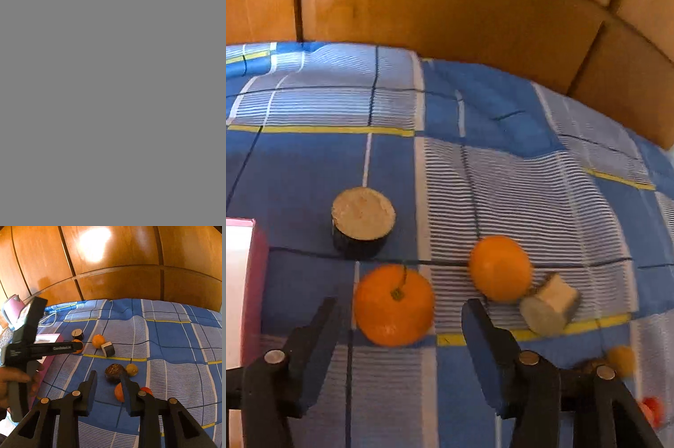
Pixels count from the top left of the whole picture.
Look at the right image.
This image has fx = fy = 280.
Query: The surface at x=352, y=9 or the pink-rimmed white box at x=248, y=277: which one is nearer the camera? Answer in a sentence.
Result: Between the surface at x=352, y=9 and the pink-rimmed white box at x=248, y=277, the one closer to the camera is the pink-rimmed white box at x=248, y=277.
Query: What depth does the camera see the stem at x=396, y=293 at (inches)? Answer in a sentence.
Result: The stem at x=396, y=293 lies at roughly 4.5 inches from the camera.
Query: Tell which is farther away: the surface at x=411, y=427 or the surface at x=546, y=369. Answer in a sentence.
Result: Given the surface at x=411, y=427 and the surface at x=546, y=369, the farther one from the lens is the surface at x=411, y=427.
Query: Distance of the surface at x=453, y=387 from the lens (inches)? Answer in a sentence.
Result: The camera is separated from the surface at x=453, y=387 by 4.9 inches.
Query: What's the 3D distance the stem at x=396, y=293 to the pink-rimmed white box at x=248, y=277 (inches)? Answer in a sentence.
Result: The actual distance between the stem at x=396, y=293 and the pink-rimmed white box at x=248, y=277 is close to 2.7 inches.
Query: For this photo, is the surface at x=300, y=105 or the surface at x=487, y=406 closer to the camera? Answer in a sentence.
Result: In the comparison between the surface at x=300, y=105 and the surface at x=487, y=406, the closer to the camera is the surface at x=487, y=406.
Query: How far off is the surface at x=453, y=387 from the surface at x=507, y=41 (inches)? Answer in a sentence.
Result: The vector from the surface at x=507, y=41 to the surface at x=453, y=387 has a length of 14.3 inches.
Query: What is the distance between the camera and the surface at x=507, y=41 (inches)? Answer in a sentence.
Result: The camera is separated from the surface at x=507, y=41 by 11.4 inches.
